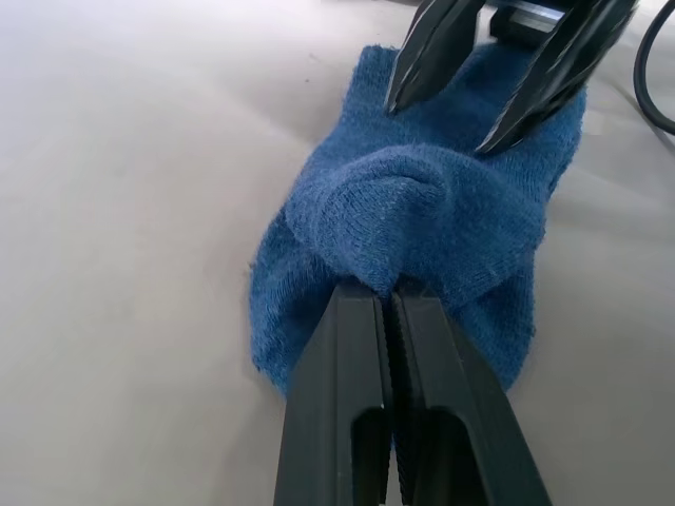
The 3D distance between the spot at pixel column 145, row 172 and the spot at pixel column 354, row 346 comes to 10.6 cm.
By my estimate, the spot at pixel column 145, row 172 is 13.6 cm from the camera.
Checking the spot at pixel column 292, row 144 against the spot at pixel column 354, row 346, the one with less depth is the spot at pixel column 354, row 346.
By my estimate, the spot at pixel column 121, row 460 is 8.2 cm from the camera.
The straight-line distance between the spot at pixel column 121, row 460 and the spot at pixel column 243, row 272 is 5.1 cm.
